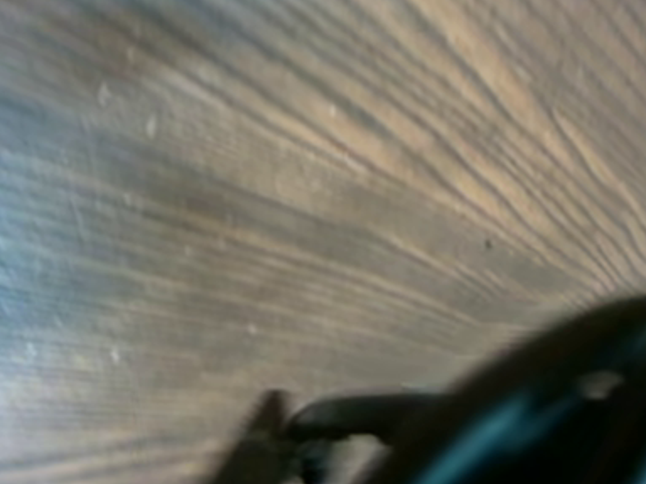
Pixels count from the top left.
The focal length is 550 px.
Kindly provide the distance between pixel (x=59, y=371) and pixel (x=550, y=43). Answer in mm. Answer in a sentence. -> From pixel (x=59, y=371) to pixel (x=550, y=43) it is 181 mm.
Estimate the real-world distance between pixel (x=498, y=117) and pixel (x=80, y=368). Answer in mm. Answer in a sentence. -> The 3D distance between pixel (x=498, y=117) and pixel (x=80, y=368) comes to 152 mm.
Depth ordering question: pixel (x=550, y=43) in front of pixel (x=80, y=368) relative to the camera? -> no
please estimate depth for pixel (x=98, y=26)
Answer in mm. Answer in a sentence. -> Seen from the camera, pixel (x=98, y=26) lies at a depth of 110 mm.
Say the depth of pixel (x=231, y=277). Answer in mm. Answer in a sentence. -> From where the picture was taken, pixel (x=231, y=277) is about 165 mm away.
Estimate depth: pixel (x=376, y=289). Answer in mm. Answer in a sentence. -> From the viewpoint of this photo, pixel (x=376, y=289) is 204 mm away.
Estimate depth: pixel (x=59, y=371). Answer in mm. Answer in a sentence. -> In camera coordinates, pixel (x=59, y=371) has a depth of 152 mm.
